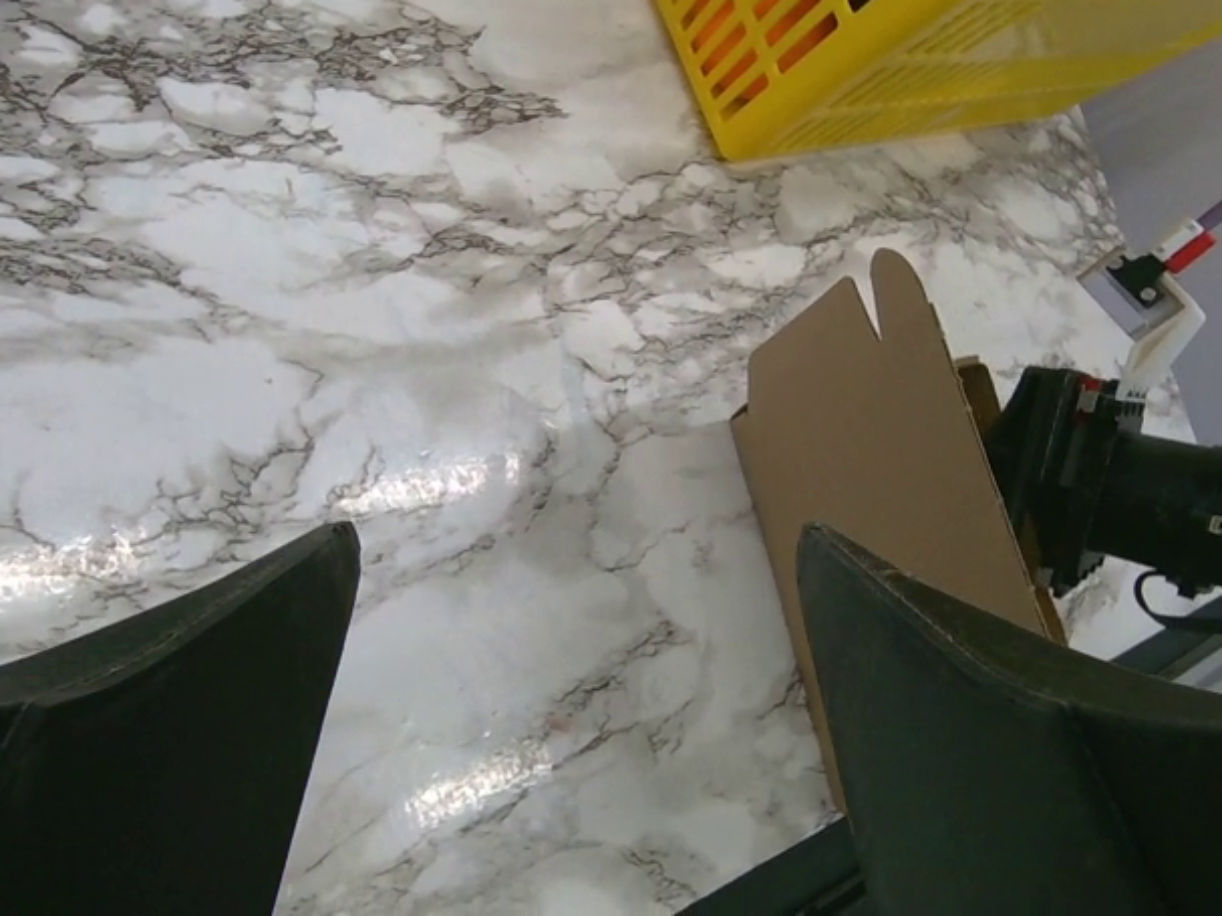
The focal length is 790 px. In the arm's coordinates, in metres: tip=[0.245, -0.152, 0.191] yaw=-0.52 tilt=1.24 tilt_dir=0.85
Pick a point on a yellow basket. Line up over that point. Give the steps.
Yellow basket: pixel (810, 49)
Going straight down, the gripper lands at: (360, 618)
Error right in the picture ≈ 0.164 m
Error up in the picture ≈ 0.263 m
Picture right, in the arm's axes = (cos(yaw), sin(yaw)) = (cos(-0.52), sin(-0.52)) = (0.868, -0.497)
Picture up, in the arm's axes = (-sin(yaw), cos(yaw)) = (0.497, 0.868)
Move = error right × picture right + error up × picture up = 0.164 × (0.868, -0.497) + 0.263 × (0.497, 0.868) = (0.273, 0.147) m
Target = tip + move = (0.245, -0.152) + (0.273, 0.147) = (0.518, -0.005) m
Distance to move = √(0.273² + 0.147²) = 0.310 m
Already lined up (within 0.02 m)? 0.310 ≥ 0.02, so no
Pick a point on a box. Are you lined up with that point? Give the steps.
Box: pixel (854, 431)
Going straight down, the gripper lands at: (360, 618)
Error right in the picture ≈ 0.152 m
Error up in the picture ≈ 0.066 m
Picture right, in the arm's axes = (cos(yaw), sin(yaw)) = (cos(-0.52), sin(-0.52)) = (0.868, -0.497)
Picture up, in the arm's axes = (-sin(yaw), cos(yaw)) = (0.497, 0.868)
Move = error right × picture right + error up × picture up = 0.152 × (0.868, -0.497) + 0.066 × (0.497, 0.868) = (0.165, -0.018) m
Target = tip + move = (0.245, -0.152) + (0.165, -0.018) = (0.410, -0.170) m
Distance to move = √(0.165² + (-0.018)²) = 0.166 m
Lined up (within 0.02 m)? 0.166 ≥ 0.02, so no
